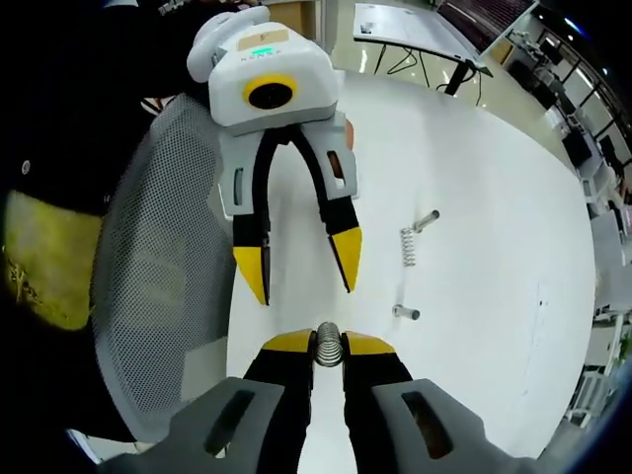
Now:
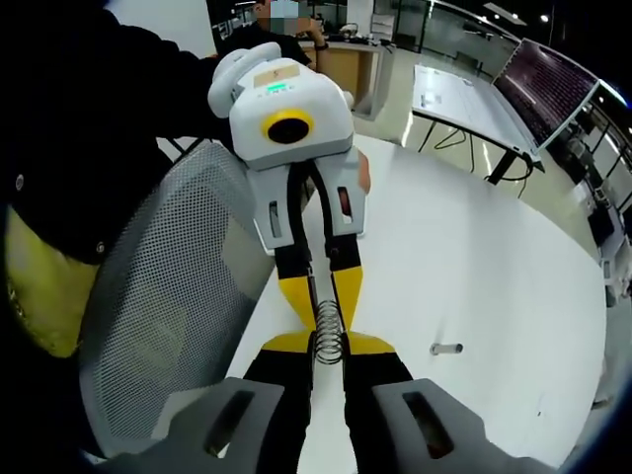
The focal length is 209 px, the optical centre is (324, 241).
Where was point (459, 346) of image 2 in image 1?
[436, 215]
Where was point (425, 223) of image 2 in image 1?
[383, 127]
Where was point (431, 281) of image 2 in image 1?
[398, 172]
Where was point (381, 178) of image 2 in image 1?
hidden
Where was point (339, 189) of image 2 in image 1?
moved
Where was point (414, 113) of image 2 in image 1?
[355, 39]
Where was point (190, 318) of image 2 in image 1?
[192, 250]
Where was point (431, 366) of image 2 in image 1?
[418, 246]
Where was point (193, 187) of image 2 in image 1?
[175, 132]
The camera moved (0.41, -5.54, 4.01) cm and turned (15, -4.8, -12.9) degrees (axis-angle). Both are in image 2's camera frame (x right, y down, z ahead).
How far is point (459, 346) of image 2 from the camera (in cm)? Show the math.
Match in image 1: (436, 215)
Lens distortion: too large to triangulate
Estimated depth ≈ 17.2 cm
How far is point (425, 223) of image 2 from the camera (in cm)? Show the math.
Match in image 1: (383, 127)
Lens distortion: too large to triangulate
Estimated depth ≈ 31.2 cm
